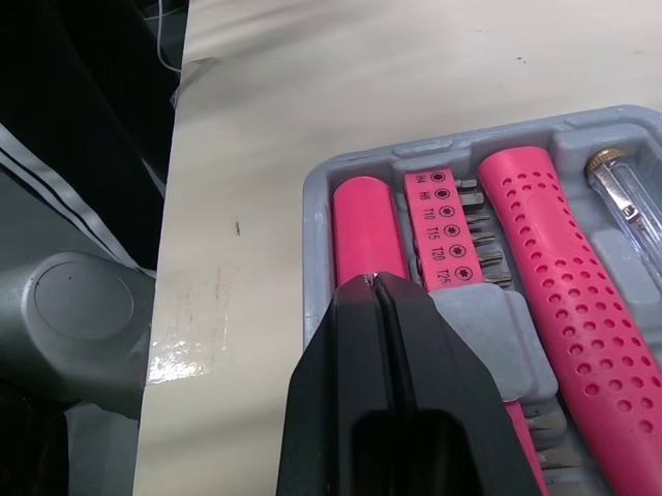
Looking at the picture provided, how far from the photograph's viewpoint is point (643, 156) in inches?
4.91

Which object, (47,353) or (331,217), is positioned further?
(47,353)

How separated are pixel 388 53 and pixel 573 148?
0.114 metres

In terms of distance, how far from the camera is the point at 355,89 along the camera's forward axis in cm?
19.3

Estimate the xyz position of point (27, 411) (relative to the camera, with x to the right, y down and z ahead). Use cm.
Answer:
(-17.7, 9.2, 23.1)

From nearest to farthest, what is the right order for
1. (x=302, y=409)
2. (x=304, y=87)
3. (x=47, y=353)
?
(x=302, y=409), (x=304, y=87), (x=47, y=353)

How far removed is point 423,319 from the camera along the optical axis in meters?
0.076

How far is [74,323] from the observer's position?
244mm

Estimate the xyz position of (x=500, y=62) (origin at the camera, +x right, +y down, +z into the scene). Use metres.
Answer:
(0.074, -0.085, 0.181)

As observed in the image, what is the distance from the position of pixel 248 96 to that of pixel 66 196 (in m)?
0.788

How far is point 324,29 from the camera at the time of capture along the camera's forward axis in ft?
0.773

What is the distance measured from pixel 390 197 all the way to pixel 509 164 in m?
0.039

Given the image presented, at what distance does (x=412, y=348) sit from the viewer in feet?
0.218

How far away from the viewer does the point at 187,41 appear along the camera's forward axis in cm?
25.9

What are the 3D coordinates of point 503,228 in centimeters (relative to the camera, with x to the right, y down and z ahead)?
(5.2, -0.7, 12.6)

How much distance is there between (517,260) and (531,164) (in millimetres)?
33

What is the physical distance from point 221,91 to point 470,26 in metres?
0.134

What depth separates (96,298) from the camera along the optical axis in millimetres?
261

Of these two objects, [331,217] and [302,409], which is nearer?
[302,409]

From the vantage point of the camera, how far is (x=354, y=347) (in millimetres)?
67

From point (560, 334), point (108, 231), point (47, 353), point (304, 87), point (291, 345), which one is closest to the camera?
point (560, 334)

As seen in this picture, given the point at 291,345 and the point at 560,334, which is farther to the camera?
the point at 291,345

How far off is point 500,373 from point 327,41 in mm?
202
